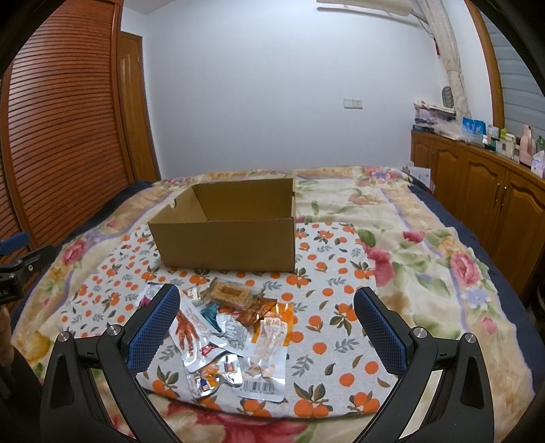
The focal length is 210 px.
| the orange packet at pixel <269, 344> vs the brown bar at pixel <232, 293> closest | the orange packet |
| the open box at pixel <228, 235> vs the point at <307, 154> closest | the open box at pixel <228, 235> |
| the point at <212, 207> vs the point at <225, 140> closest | the point at <212, 207> |
